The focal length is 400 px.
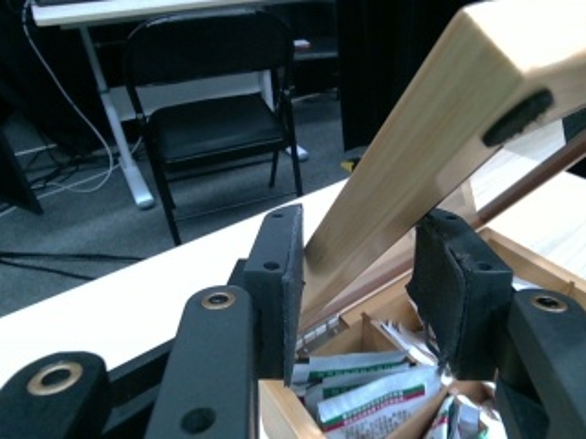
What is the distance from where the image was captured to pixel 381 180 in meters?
0.075

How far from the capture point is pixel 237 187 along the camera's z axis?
1790 mm

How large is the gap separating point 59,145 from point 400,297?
2.132 meters

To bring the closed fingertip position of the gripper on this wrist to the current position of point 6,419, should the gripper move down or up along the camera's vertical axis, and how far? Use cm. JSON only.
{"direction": "down", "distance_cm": 1.8}

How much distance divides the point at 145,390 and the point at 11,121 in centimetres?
227.3

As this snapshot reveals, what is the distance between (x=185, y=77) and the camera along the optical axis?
1.080 m

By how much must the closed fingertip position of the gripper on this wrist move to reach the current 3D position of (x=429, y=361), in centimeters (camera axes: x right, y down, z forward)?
(6.4, 8.1, 12.6)

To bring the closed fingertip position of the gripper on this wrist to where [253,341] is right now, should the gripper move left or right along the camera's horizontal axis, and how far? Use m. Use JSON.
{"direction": "left", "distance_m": 0.026}

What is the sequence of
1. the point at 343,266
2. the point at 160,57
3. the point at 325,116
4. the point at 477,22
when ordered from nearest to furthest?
1. the point at 477,22
2. the point at 343,266
3. the point at 160,57
4. the point at 325,116

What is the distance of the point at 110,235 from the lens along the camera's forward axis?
5.119 feet

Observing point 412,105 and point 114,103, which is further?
point 114,103

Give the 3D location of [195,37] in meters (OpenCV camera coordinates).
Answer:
(-0.239, -0.449, 0.993)

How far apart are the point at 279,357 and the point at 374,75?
1.736m

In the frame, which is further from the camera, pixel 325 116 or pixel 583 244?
pixel 325 116

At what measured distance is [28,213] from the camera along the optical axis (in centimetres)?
171.5

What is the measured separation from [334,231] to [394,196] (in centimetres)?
2.7

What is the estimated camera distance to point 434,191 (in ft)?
0.236

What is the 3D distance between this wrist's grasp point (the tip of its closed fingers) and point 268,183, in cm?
169.4

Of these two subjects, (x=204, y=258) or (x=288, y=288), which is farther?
(x=204, y=258)

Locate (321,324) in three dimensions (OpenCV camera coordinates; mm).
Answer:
(19, 68, 256)

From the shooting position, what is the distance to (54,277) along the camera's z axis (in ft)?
4.539

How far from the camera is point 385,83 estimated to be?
168.5 centimetres

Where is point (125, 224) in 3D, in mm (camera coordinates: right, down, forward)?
(-649, 18, 1604)

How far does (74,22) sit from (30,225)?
2.747 ft

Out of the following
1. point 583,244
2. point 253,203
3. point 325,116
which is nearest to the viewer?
point 583,244

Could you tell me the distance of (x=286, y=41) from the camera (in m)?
1.089

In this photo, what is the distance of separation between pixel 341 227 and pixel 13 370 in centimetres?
36.1
